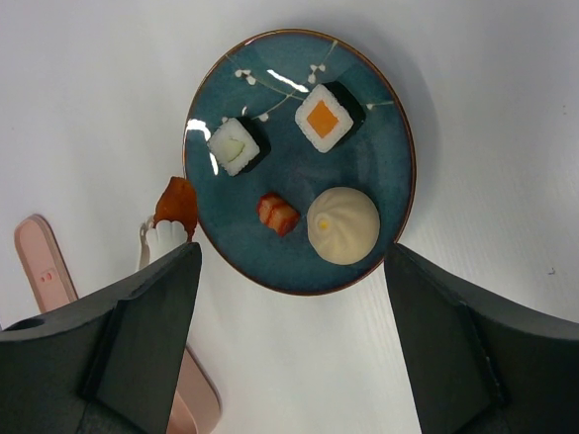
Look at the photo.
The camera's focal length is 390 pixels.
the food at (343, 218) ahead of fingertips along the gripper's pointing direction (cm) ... 8.7
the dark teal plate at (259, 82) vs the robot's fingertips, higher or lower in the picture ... higher
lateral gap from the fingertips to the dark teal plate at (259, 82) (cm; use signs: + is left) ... 2.8
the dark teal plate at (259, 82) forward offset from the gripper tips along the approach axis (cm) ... 20.5
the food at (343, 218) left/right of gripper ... right
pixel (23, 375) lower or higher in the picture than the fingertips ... lower
